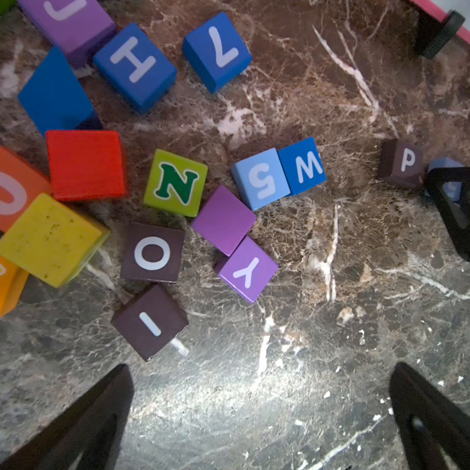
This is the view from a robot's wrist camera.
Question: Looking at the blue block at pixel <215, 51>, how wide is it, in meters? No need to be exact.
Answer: Approx. 0.03 metres

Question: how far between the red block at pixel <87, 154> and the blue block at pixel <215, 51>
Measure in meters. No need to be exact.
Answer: Approx. 0.09 metres

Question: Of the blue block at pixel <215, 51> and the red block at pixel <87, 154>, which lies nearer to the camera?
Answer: The red block

